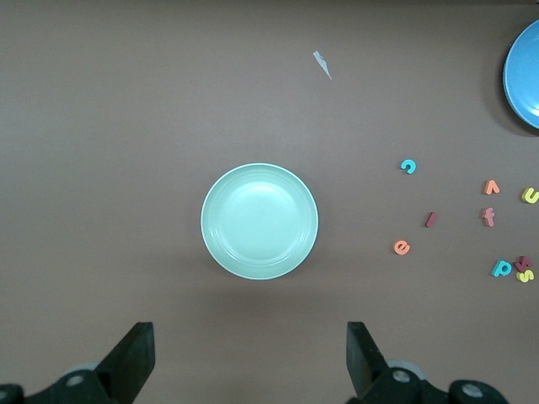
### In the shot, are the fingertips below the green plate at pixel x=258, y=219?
yes

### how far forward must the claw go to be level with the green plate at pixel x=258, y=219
40.3 cm

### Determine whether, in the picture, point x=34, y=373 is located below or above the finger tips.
below

